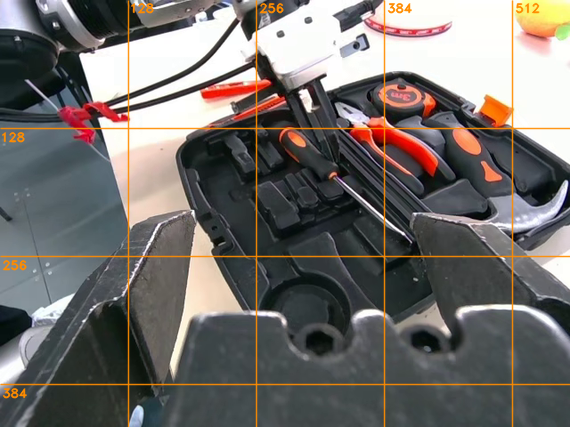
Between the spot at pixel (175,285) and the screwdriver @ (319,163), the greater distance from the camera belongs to the screwdriver @ (319,163).
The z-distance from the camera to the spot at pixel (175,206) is 0.299 metres.
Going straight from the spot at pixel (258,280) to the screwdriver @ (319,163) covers 0.103 metres.
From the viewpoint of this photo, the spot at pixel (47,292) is 1.121 metres away.
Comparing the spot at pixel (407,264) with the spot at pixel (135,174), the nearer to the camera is the spot at pixel (407,264).
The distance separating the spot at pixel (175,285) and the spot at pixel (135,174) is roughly 0.272 metres.
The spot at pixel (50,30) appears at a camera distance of 0.259 metres.
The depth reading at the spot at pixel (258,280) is 0.202 metres.
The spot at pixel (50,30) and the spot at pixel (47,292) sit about 1.102 metres from each other.
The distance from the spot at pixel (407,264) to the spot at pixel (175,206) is 0.187 metres.
